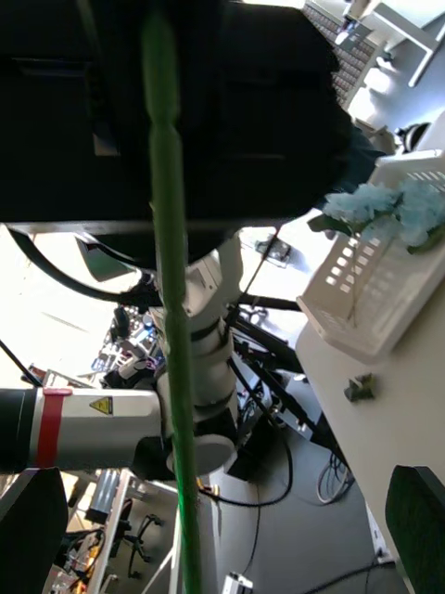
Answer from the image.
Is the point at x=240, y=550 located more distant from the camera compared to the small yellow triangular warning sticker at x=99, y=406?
Yes.
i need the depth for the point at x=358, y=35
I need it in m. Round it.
2.82m.
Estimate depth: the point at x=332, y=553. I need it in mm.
1563mm.
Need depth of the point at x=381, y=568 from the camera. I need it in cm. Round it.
132cm.
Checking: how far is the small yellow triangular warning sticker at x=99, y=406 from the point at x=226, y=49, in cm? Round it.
38cm.
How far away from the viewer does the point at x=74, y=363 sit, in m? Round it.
4.41m.
